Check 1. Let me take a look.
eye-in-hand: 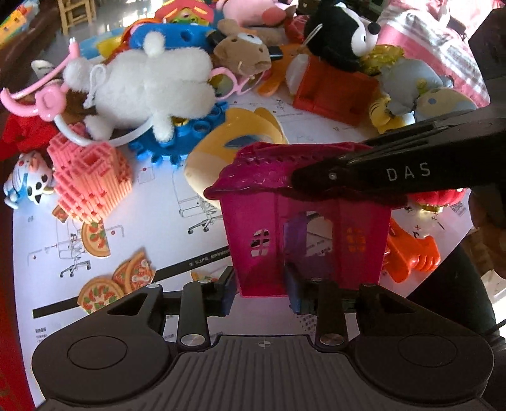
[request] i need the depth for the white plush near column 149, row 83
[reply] 0.172 m
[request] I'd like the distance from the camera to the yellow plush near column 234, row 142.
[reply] 0.179 m
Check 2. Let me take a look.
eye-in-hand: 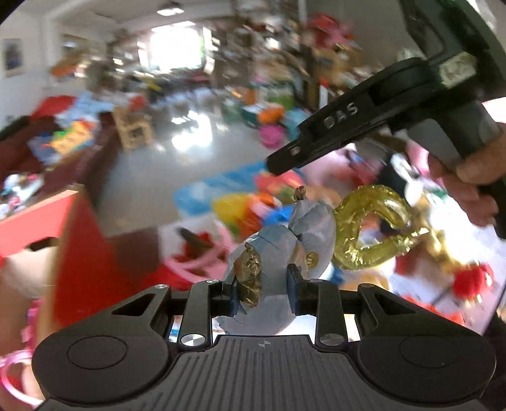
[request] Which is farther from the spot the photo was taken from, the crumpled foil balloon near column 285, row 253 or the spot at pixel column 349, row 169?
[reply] the spot at pixel column 349, row 169
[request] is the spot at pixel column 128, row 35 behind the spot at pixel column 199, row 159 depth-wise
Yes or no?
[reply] yes
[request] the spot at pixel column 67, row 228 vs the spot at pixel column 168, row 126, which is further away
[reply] the spot at pixel column 168, row 126
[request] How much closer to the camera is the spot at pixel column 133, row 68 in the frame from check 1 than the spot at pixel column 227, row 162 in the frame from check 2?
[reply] 1.727 m
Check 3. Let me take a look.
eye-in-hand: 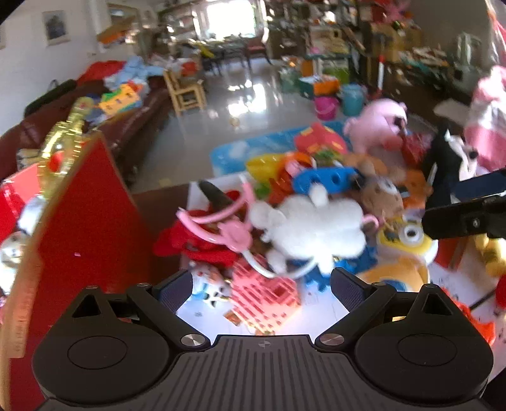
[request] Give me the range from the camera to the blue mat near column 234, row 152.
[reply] 0.600 m
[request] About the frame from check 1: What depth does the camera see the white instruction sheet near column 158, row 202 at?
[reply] 0.204 m
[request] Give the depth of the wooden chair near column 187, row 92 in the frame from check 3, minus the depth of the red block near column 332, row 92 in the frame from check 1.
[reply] 2.107 m
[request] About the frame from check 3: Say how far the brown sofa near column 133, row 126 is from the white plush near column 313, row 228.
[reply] 1.700 m
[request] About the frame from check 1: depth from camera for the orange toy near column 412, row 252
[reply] 0.185 m
